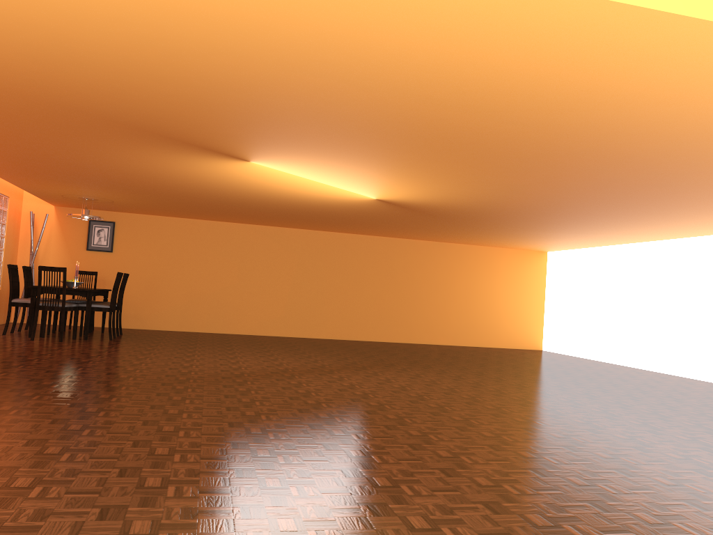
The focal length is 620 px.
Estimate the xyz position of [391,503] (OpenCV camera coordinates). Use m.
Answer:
(0.12, 0.81, 2.12)

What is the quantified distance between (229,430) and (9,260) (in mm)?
6919

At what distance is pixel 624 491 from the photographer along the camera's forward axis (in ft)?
8.08

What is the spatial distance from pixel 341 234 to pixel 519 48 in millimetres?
7597

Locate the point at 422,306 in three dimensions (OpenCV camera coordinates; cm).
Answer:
(110, 64, 1024)

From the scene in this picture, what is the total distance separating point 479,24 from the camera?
2241 millimetres

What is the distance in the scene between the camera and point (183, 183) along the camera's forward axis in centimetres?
619

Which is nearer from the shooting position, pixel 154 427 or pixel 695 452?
pixel 154 427

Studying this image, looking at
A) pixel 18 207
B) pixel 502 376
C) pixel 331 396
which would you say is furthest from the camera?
pixel 18 207

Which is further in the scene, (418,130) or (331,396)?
(331,396)

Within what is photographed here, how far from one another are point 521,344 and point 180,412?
8.20 metres

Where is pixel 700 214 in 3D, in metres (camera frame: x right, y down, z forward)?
(3.28, -0.51, 5.90)

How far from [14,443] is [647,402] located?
15.1 feet

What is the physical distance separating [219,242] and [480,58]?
7444 mm

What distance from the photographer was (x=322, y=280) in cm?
987

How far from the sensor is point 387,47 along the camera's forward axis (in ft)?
8.19

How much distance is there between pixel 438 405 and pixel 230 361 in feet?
7.95

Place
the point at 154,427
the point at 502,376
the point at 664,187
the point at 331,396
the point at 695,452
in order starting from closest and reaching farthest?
the point at 154,427
the point at 695,452
the point at 331,396
the point at 664,187
the point at 502,376

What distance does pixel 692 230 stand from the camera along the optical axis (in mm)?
7045

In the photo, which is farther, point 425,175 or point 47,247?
point 47,247

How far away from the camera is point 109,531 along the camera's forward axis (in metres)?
1.72

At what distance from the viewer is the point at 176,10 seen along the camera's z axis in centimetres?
229

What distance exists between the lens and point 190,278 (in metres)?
9.39
